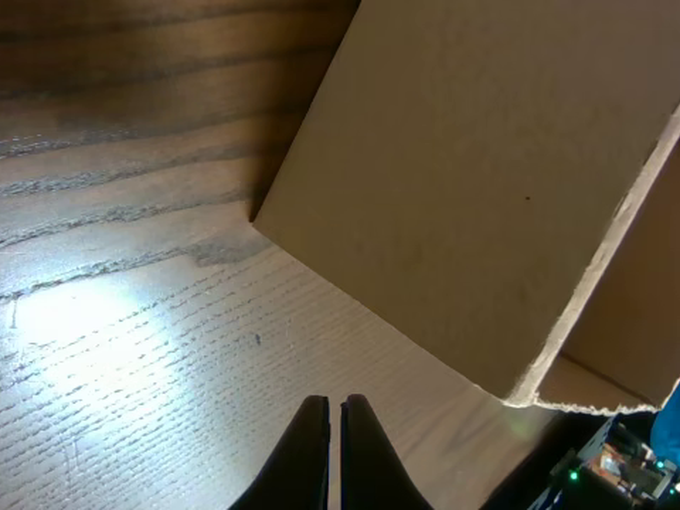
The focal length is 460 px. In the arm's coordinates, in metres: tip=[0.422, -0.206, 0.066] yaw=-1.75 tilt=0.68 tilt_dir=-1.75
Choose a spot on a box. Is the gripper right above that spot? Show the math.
Box: at (502, 111)
Where the gripper would land: (183, 278)
Gap right in the picture ≈ 0.054 m
Gap up in the picture ≈ 0.056 m
Picture right, in the arm's axes = (cos(yaw), sin(yaw)) = (cos(-1.75), sin(-1.75)) = (-0.178, -0.984)
Picture up, in the arm's axes = (-sin(yaw), cos(yaw)) = (0.984, -0.178)
Move = gap right × picture right + gap up × picture up = 0.054 × (-0.178, -0.984) + 0.056 × (0.984, -0.178) = (0.045, -0.063) m
Goal = tip + move = (0.422, -0.206) + (0.045, -0.063) = (0.467, -0.269) m
Distance to move = √(0.045² + (-0.063)²) = 0.077 m
Lined up (within 0.02 m)? 0.077 ≥ 0.02, so no
